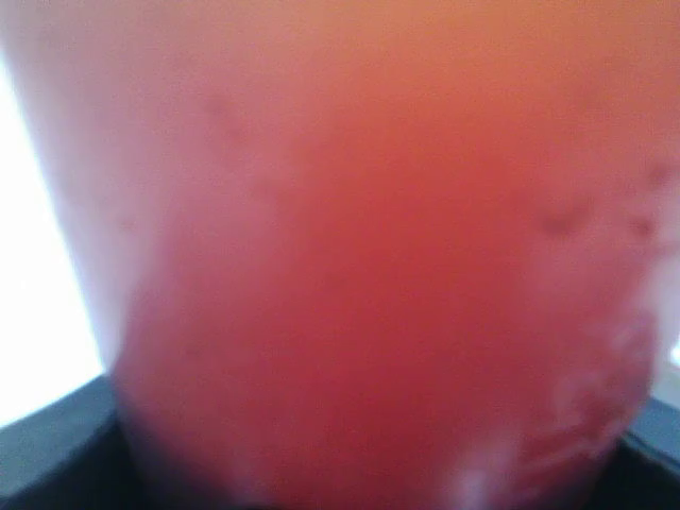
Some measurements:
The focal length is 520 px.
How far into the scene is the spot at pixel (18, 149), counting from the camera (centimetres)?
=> 23.3
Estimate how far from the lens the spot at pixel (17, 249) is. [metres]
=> 0.184
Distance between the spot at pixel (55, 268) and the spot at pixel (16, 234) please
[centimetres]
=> 2.4
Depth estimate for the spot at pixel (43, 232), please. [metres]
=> 0.193
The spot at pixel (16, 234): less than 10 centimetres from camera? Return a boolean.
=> False
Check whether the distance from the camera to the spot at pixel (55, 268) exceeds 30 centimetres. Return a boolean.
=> False
